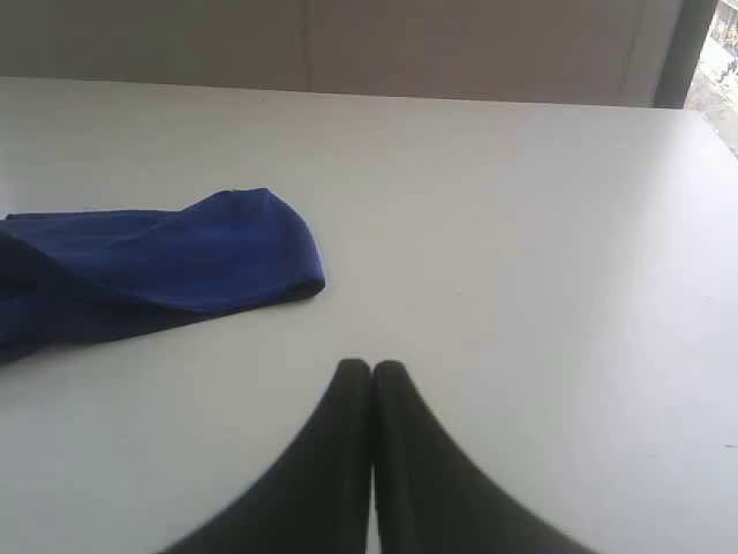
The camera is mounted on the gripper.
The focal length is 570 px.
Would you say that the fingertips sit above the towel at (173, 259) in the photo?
no

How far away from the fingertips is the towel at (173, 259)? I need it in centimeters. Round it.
about 31 cm

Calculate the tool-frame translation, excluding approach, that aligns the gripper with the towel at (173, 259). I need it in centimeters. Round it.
left by 13 cm and down by 7 cm

